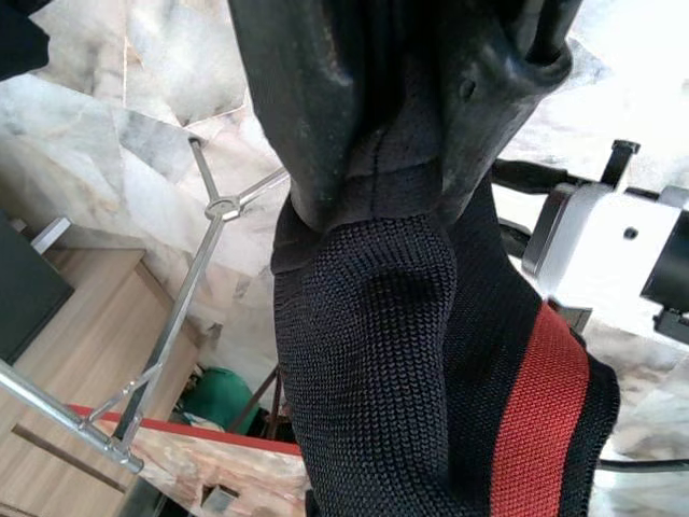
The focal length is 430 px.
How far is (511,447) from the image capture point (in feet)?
0.279

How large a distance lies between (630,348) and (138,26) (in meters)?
1.579

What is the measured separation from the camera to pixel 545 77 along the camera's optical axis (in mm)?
60

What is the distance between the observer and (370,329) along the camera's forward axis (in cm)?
6.7

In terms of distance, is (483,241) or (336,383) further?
(483,241)

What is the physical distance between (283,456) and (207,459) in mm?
214

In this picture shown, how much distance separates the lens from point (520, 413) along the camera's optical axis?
0.089 metres

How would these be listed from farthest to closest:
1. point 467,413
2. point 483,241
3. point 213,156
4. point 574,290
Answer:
point 213,156 > point 574,290 > point 483,241 > point 467,413

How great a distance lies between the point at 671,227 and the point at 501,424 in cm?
14.2

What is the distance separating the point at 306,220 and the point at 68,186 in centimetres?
160.3

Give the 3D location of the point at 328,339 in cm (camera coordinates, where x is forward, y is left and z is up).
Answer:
(7.3, 0.3, -1.2)

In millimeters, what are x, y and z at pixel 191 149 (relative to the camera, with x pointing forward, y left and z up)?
(1163, 418, 328)

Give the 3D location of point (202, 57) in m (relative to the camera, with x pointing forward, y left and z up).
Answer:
(0.971, 0.323, 0.485)

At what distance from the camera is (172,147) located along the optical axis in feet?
3.843

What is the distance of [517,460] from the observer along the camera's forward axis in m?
0.084

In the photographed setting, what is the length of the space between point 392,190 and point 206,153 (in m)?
1.204

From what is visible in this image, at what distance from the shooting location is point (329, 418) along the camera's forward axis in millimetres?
73

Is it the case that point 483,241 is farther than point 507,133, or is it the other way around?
point 483,241

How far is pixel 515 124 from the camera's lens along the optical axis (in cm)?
6.3

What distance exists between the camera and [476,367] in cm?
9.2

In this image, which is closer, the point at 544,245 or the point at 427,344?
the point at 427,344

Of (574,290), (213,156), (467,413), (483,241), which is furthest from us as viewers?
(213,156)

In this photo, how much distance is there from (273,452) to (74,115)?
104.9 cm
